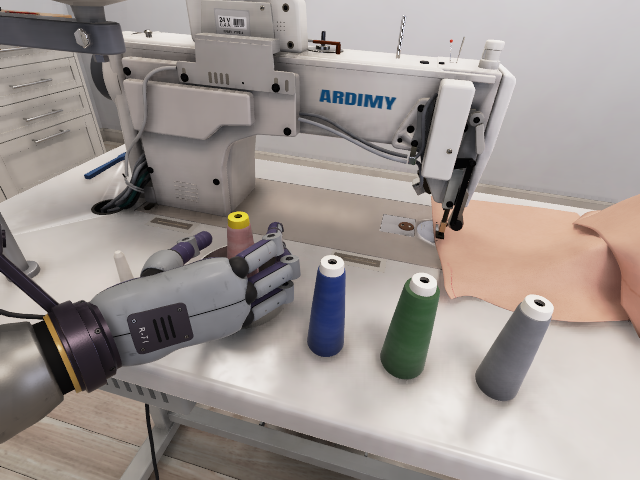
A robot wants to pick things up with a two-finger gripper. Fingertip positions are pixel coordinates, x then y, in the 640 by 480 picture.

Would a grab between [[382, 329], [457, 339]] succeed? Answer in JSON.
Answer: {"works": false, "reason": "misses"}

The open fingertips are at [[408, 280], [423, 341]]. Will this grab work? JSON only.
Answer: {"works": true}

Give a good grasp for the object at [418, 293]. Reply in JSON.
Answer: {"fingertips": [[382, 302], [451, 312]]}

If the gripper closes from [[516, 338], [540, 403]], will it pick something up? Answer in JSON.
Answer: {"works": false, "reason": "finger_hits_object"}

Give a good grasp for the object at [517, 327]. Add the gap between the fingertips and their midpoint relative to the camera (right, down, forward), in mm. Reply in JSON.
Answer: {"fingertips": [[494, 317], [556, 349]], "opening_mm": 50, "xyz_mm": [170, 77, 299]}

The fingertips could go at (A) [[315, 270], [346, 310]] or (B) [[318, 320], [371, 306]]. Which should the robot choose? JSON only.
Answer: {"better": "A", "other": "misses"}

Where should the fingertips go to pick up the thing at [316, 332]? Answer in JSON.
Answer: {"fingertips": [[300, 302], [356, 278]]}

